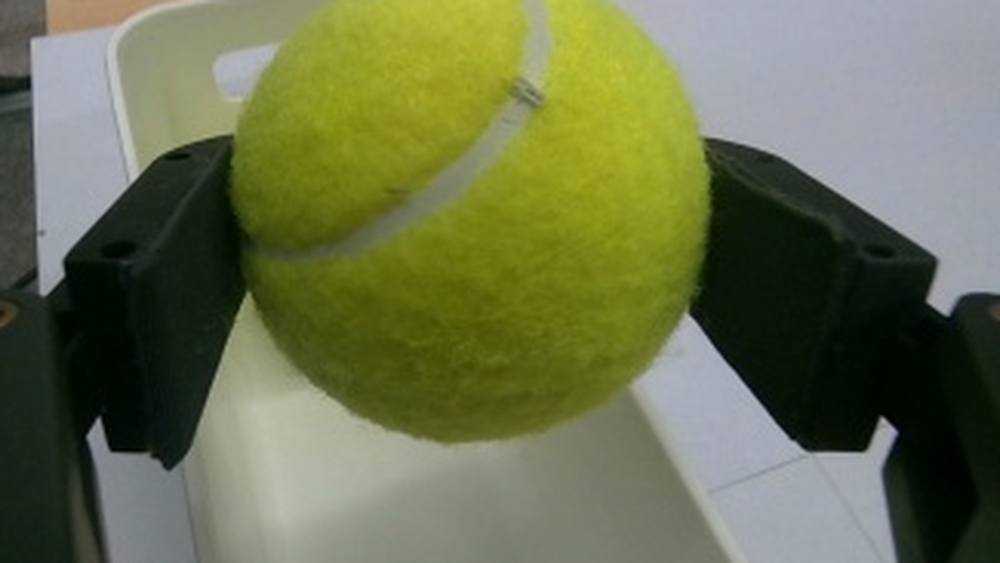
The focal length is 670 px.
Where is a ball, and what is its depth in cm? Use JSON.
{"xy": [469, 195], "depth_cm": 7.7}
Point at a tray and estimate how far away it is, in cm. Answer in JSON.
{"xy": [149, 41], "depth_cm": 21.5}
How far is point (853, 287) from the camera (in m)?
0.074
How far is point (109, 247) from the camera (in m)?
0.077
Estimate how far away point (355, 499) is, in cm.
21.1
